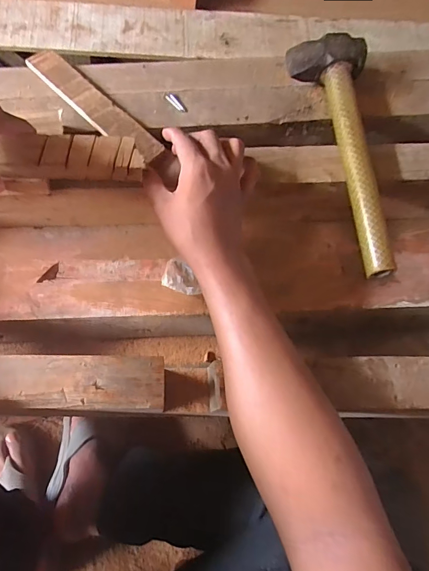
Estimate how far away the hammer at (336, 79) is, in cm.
42.9
